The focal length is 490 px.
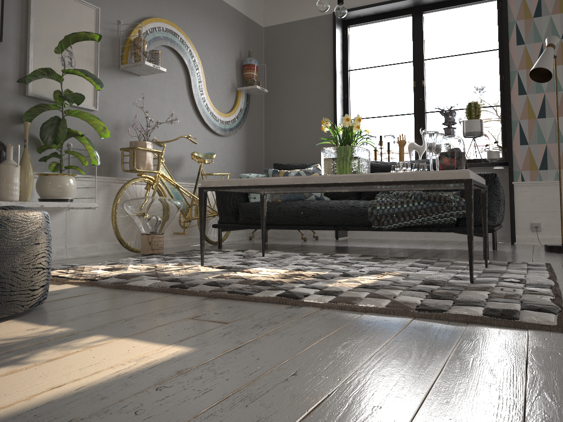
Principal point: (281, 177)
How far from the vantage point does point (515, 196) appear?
15.3 ft

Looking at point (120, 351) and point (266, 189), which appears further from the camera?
point (266, 189)

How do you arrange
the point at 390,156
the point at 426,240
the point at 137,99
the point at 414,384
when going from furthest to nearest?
1. the point at 390,156
2. the point at 426,240
3. the point at 137,99
4. the point at 414,384

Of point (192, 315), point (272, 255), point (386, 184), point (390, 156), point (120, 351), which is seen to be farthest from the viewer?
point (390, 156)

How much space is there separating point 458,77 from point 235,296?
118ft

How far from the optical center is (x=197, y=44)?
4874 mm

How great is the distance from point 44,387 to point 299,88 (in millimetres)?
5149

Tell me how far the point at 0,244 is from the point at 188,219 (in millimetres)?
2884

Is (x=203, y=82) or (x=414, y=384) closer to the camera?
(x=414, y=384)

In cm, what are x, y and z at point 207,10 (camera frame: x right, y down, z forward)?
(-77, -173, 504)

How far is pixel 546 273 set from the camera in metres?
2.37

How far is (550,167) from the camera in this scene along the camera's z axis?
4.55 meters

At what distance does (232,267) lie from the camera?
8.71 feet

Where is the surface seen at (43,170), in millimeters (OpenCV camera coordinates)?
(-1614, -52, 3302)

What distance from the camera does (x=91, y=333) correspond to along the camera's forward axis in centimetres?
134

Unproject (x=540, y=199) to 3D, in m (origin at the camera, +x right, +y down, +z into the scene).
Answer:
(2.43, 0.20, 4.57)

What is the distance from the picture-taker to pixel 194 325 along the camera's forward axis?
1421mm

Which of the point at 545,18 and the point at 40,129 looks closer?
the point at 40,129

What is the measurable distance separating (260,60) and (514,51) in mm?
2837

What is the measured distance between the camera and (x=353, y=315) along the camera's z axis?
5.11ft

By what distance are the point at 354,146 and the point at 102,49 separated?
7.53ft

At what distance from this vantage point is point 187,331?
1.35 m

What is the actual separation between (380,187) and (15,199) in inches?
82.1
